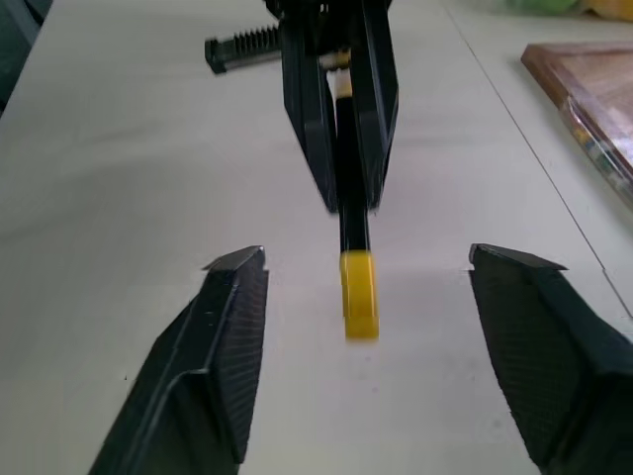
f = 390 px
Measured from the camera, the spot at (362,178) is 124 millimeters away.
Of the spot at (363,201) and the spot at (219,68), the lower depth value goes to the spot at (363,201).
The vector from the spot at (324,197) to the spot at (212,299) has a length of 58 millimeters.
